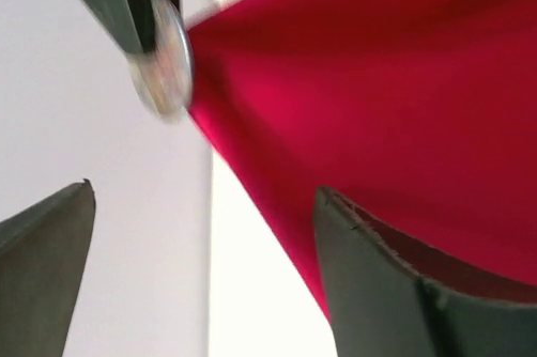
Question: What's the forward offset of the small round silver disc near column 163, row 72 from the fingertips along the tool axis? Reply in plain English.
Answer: The approach depth from the fingertips to the small round silver disc near column 163, row 72 is about 0.036m.

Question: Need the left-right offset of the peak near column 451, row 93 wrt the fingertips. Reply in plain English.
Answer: Relative to the jaws, the side-to-side position of the peak near column 451, row 93 is 0.093m to the right.

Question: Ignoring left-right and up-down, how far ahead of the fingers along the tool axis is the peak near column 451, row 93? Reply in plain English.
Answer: The peak near column 451, row 93 lies ahead of the gripper tips, along the gripper axis, by 0.043m.

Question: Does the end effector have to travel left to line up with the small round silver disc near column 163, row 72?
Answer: yes

